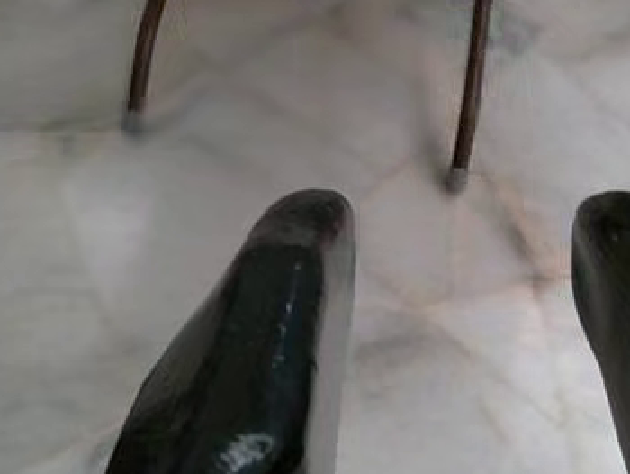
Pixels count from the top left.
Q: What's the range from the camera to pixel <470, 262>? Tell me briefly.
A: That's 0.864 m.
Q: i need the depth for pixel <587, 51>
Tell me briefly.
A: I'd say 1.020 m.
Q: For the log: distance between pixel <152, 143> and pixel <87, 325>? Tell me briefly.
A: roughly 0.245 m
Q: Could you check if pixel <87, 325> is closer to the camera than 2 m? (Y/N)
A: Y
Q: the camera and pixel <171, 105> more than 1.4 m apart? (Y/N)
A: N
